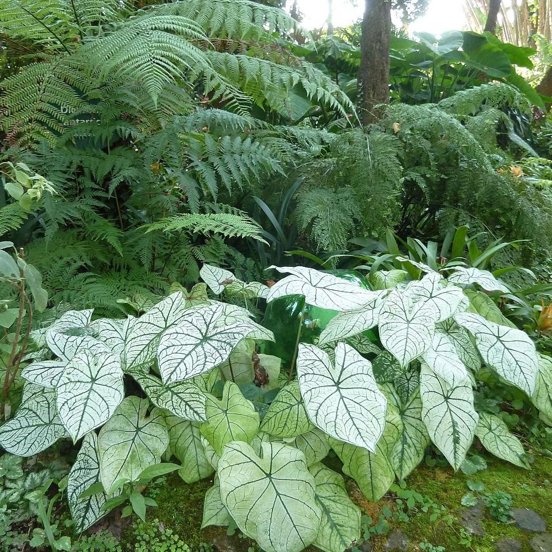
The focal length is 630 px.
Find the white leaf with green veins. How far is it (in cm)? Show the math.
Pixel: (320, 289)
Edge pixels: (269, 267), (373, 299)
Size in pixels = √((373 − 269)² + (299 − 267)²) = 109 px
Actual size ≈ 29.5 cm
Depth = focal length × actual size ÷ size in pixels = 630 × 29.5 ÷ 109 = 170.5 cm
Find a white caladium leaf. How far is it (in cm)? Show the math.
Pixel: (199, 344)
Edge pixels: (160, 367), (252, 321)
Size in pixels = √((252 − 160)² + (367 − 321)²) = 103 px
Actual size ≈ 26.2 cm
Depth = focal length × actual size ÷ size in pixels = 630 × 26.2 ÷ 103 = 160.3 cm
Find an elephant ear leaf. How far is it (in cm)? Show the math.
Pixel: (342, 394)
Edge pixels: (303, 344), (375, 444)
Size in pixels = √((375 − 303)² + (444 − 344)²) = 123 px
Actual size ≈ 30.5 cm
Depth = focal length × actual size ÷ size in pixels = 630 × 30.5 ÷ 123 = 156.2 cm
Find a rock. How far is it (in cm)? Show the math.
Pixel: (528, 520)
Edge pixels: (510, 510), (545, 529)
Size in pixels = √((545 − 510)² + (529 − 510)²) = 40 px
Actual size ≈ 10.3 cm
Depth = focal length × actual size ÷ size in pixels = 630 × 10.3 ÷ 40 = 162.2 cm
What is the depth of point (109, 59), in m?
2.02
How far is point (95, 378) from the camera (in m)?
1.59
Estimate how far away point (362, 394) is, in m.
1.57
